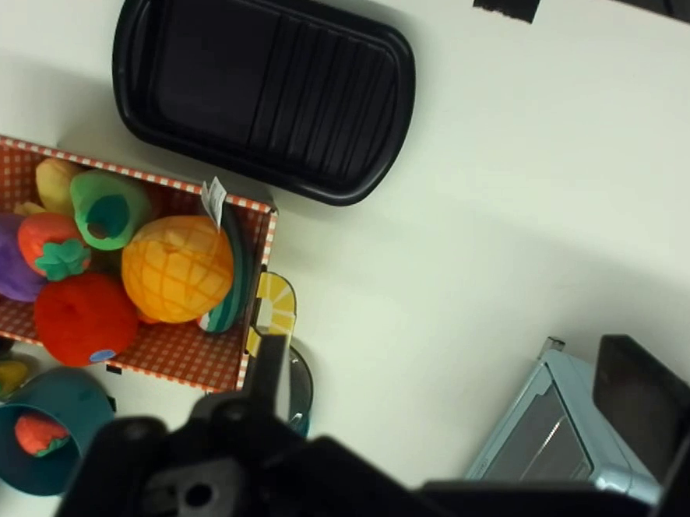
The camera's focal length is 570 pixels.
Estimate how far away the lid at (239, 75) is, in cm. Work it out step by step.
True span ≈ 25.8 cm
Opposite edges: (116, 34), (407, 131)
Span in the image = √((407 - 116)² + (131 - 34)²) = 307 px
Distance = focal length × true span / span in the image = 570 × 25.8 / 307 = 47.9 cm
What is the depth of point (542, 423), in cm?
48.8
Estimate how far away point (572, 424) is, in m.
0.433
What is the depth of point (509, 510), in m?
0.091
